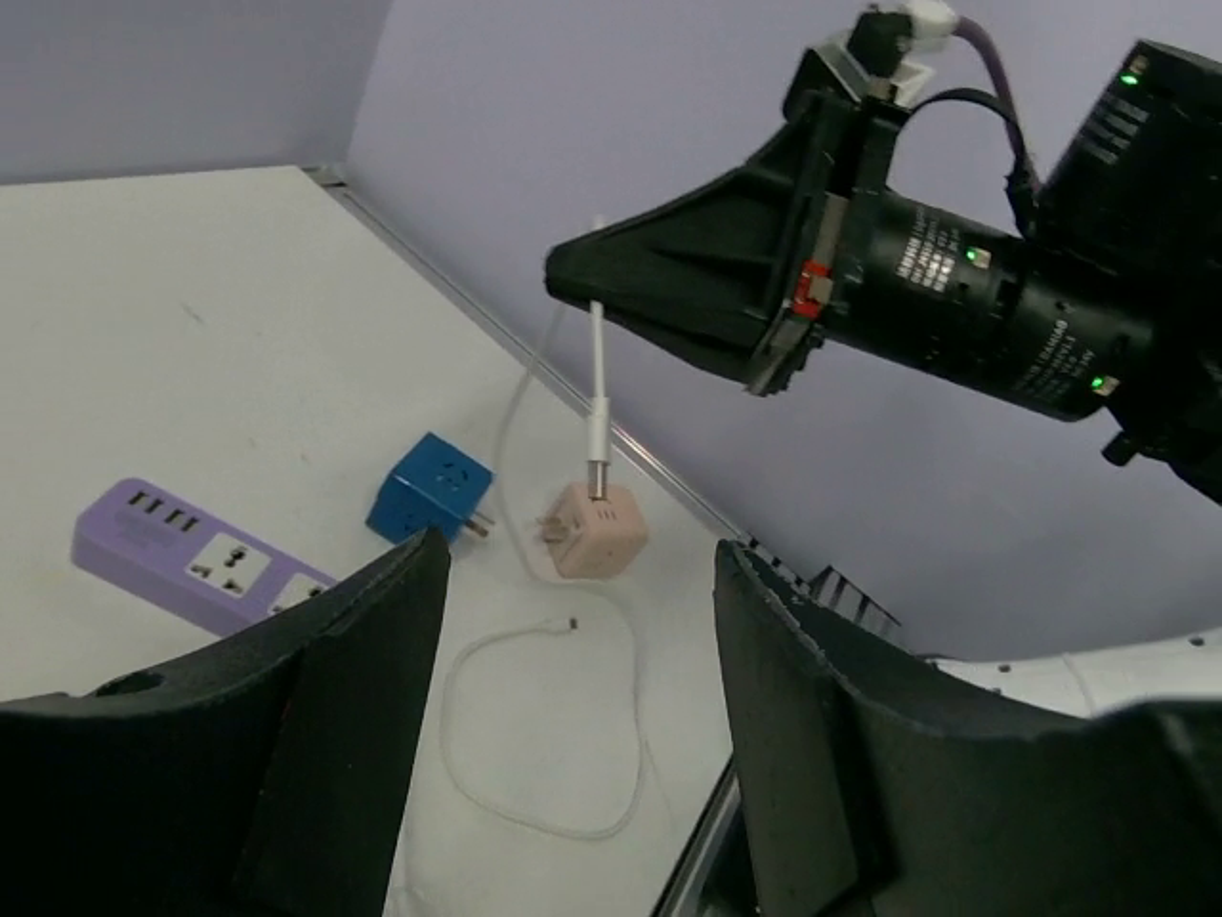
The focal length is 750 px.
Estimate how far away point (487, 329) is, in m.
0.790
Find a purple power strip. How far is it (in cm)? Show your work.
Location: (142, 539)
Edges: (175, 613), (220, 522)
Size in the image = √((220 - 175)² + (613 - 522)²) = 102 px
Real size ≈ 5.5 cm
Distance = focal length × real size / size in the image = 750 × 5.5 / 102 = 40.4 cm
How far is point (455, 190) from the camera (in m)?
0.805
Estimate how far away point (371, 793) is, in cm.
10.6
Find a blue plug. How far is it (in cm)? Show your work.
Location: (434, 488)
Edges: (389, 472), (467, 524)
Size in the image = √((467 - 389)² + (524 - 472)²) = 94 px
Real size ≈ 6.1 cm
Distance = focal length × real size / size in the image = 750 × 6.1 / 94 = 48.7 cm
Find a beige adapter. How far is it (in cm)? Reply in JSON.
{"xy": [592, 535], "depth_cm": 55.5}
